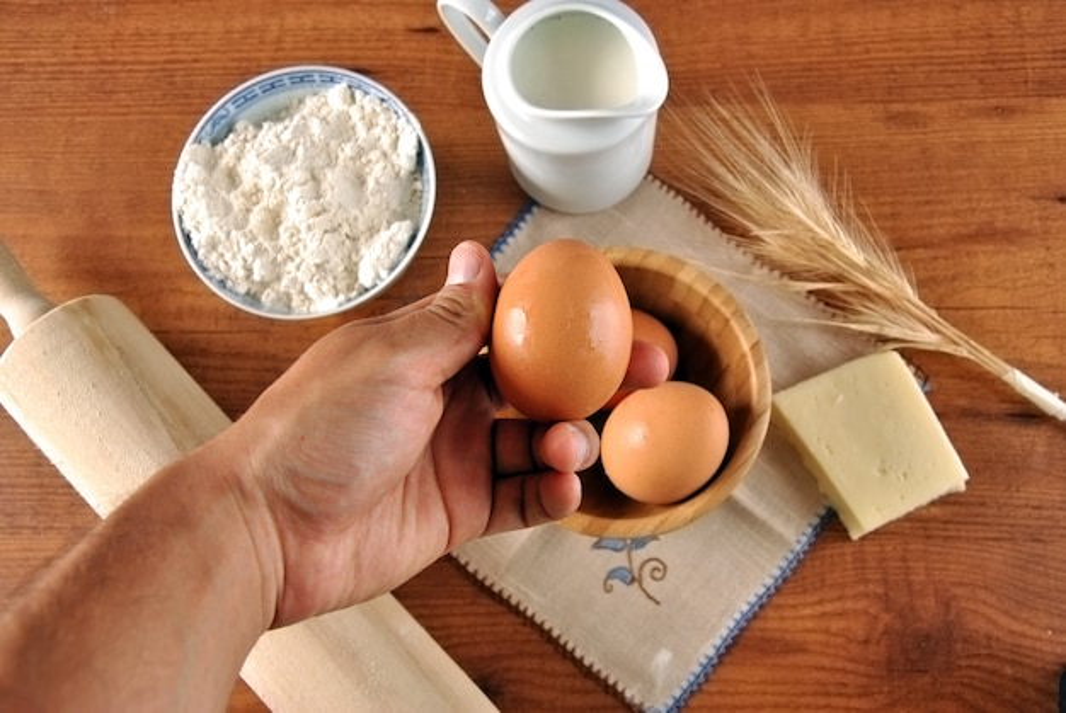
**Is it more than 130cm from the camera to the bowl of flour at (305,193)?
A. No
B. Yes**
A. No

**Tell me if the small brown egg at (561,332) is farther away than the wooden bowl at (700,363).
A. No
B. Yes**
A. No

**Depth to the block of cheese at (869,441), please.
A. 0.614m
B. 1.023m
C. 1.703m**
A. 0.614m

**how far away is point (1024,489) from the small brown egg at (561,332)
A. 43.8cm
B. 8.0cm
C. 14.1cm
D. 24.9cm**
D. 24.9cm

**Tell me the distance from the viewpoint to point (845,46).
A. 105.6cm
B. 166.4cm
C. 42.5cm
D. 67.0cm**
D. 67.0cm

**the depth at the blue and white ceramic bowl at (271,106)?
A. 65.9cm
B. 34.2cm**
A. 65.9cm

